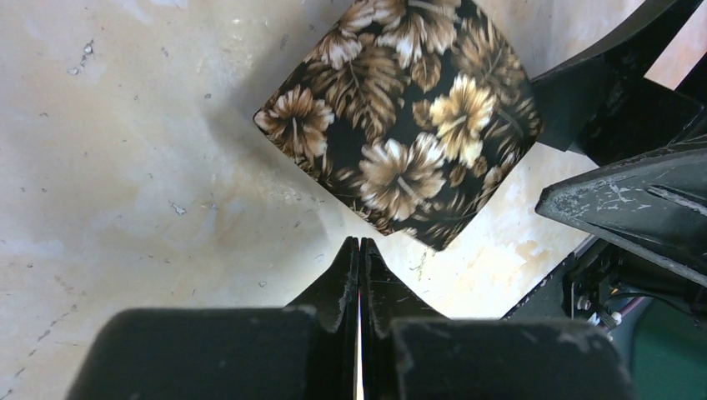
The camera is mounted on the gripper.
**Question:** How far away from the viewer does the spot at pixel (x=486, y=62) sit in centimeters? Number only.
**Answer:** 11.3

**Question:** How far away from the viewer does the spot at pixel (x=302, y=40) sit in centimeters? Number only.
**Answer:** 13.6

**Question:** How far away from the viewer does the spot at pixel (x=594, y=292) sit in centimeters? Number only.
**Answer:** 33.9

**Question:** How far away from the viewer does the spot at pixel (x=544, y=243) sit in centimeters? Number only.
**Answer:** 28.5

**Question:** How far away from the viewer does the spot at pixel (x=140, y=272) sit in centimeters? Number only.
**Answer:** 12.2

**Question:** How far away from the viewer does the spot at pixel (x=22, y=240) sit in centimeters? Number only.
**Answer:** 10.2

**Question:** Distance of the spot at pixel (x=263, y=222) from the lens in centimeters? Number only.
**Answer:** 14.4

